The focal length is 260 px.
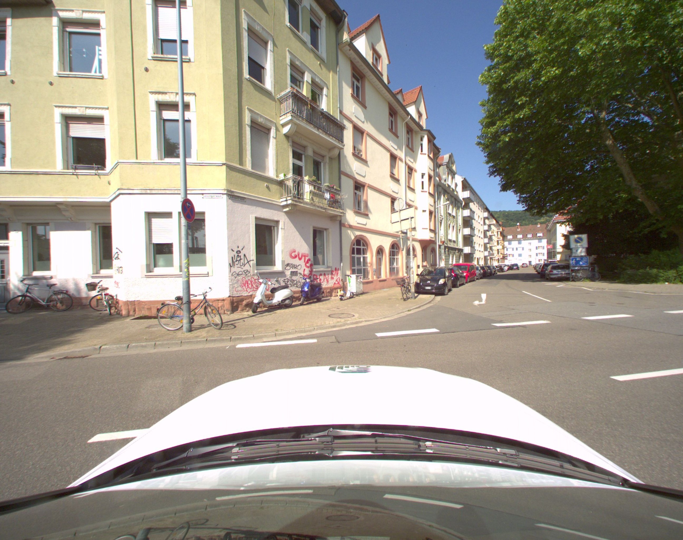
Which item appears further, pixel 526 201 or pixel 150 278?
pixel 526 201

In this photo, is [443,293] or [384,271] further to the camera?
[384,271]

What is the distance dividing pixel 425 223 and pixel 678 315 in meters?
17.3

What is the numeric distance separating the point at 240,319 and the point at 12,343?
5.04 m

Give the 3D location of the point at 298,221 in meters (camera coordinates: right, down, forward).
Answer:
(-2.13, -2.09, 11.39)

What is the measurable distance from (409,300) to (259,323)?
6893 millimetres

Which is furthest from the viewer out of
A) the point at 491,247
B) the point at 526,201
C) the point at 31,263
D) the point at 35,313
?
the point at 491,247

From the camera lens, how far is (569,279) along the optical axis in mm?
21570

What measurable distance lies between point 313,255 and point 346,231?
305 centimetres

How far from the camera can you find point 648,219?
18.0 m

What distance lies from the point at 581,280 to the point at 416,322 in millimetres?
19629

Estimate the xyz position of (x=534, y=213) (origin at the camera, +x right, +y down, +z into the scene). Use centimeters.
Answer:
(1920, -552, 2609)

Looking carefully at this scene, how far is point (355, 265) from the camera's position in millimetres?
15279

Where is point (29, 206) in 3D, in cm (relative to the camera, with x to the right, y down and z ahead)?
(-1194, -231, 964)

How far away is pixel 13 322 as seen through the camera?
814 cm

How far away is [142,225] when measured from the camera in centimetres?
852

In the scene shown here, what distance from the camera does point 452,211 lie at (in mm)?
33394

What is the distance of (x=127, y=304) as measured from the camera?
8.49m

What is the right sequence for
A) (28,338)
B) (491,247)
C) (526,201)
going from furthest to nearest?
(491,247)
(526,201)
(28,338)

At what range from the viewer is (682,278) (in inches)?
581

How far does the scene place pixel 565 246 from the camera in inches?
1033

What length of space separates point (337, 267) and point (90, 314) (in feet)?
32.5

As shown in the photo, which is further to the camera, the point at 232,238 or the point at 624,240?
the point at 624,240
